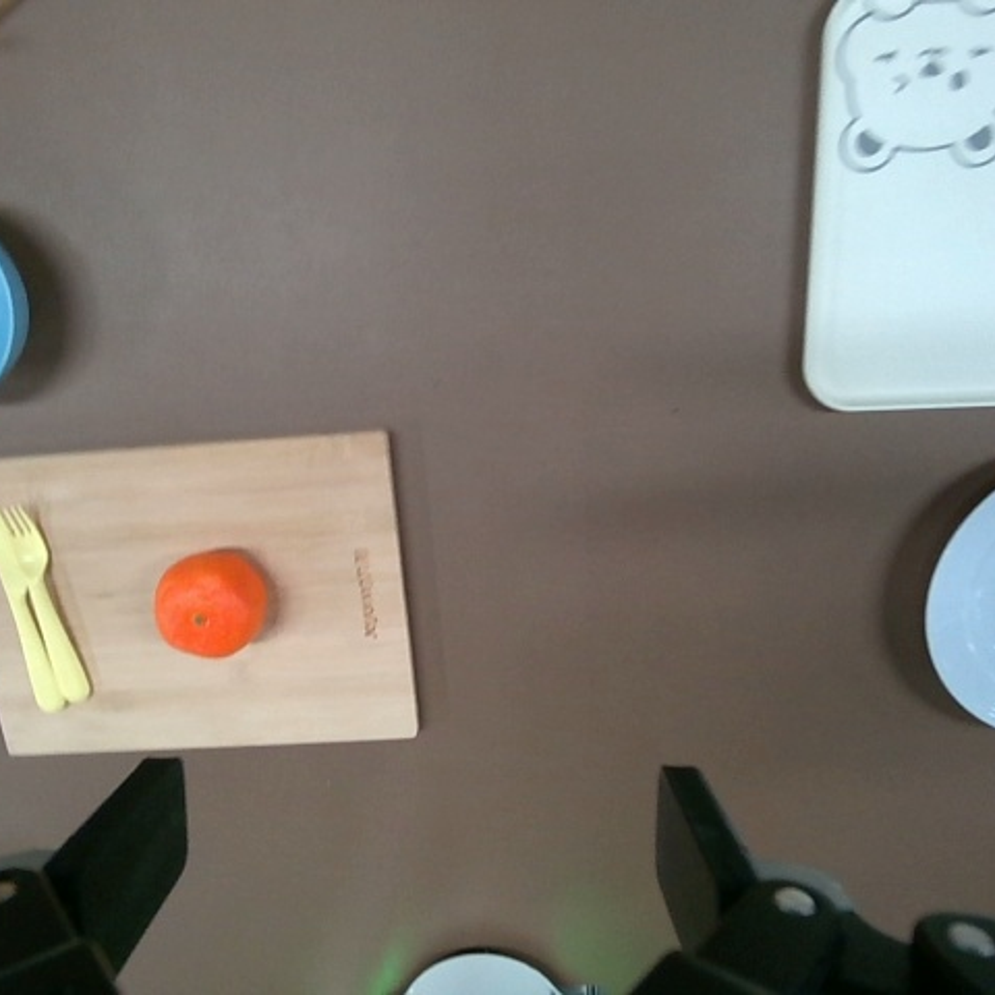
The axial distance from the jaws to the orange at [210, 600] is 36.7 centimetres.
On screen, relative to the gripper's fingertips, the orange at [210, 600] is higher.
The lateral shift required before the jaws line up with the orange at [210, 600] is 16.5 centimetres to the left.
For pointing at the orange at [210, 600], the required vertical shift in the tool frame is down.
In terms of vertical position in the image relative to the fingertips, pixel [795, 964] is further down.
